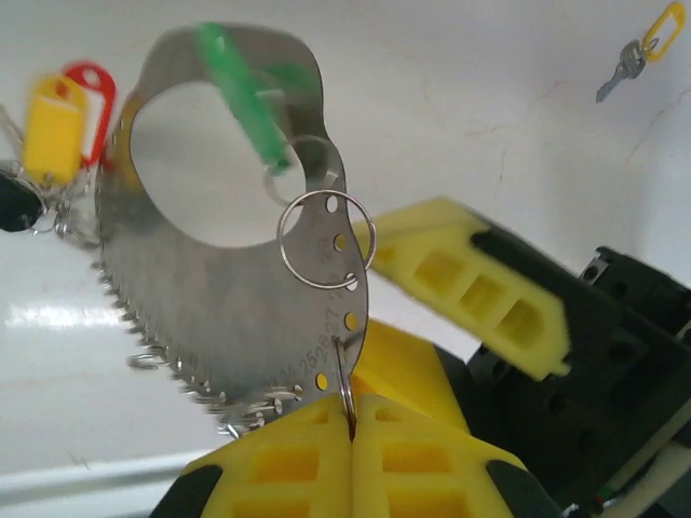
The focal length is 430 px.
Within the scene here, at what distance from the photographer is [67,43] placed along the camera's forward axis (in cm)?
18.6

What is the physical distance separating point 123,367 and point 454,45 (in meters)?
0.269

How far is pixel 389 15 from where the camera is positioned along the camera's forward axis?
23.8 cm

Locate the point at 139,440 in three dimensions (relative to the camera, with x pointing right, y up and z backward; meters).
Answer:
(-0.120, -0.107, -0.246)

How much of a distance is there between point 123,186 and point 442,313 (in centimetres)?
15.3

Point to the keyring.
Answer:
(282, 226)

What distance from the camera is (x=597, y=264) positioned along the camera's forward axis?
143 mm

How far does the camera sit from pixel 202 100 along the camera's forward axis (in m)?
0.213

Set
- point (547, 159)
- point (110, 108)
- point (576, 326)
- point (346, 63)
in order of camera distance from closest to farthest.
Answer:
point (576, 326) → point (110, 108) → point (346, 63) → point (547, 159)

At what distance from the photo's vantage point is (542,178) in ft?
1.026

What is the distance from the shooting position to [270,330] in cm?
11.7

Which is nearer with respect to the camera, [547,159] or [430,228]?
[430,228]

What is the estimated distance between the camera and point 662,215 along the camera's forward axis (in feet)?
1.241

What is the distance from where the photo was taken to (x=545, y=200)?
31.9 centimetres

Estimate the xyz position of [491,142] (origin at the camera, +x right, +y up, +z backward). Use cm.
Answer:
(9.9, 7.8, -28.7)

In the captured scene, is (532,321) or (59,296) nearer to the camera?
(532,321)

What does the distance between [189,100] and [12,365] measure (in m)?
0.159

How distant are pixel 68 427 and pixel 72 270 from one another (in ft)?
0.294
